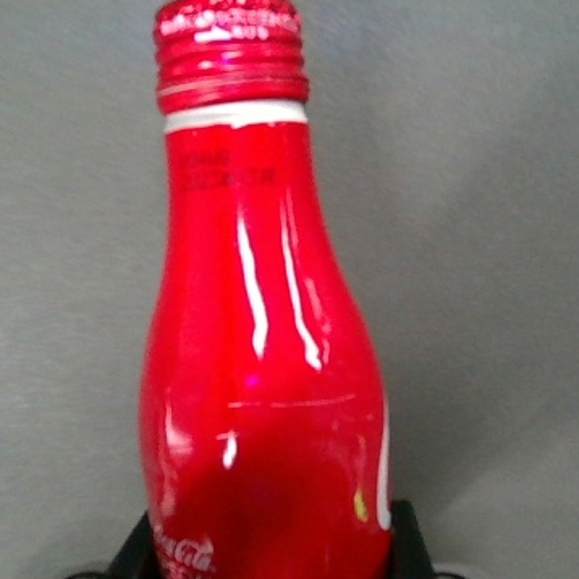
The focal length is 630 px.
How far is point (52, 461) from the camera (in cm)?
15.8
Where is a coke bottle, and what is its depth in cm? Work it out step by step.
Location: (264, 416)
Opposite edges: (146, 351), (369, 342)
Apparent size = √((369 − 146)² + (351 − 342)²) = 223 px
Actual size ≈ 3.6 cm
Depth = focal length × actual size / apparent size = 630 × 3.6 / 223 = 10.2 cm
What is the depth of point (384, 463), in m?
0.110
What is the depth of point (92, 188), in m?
0.145
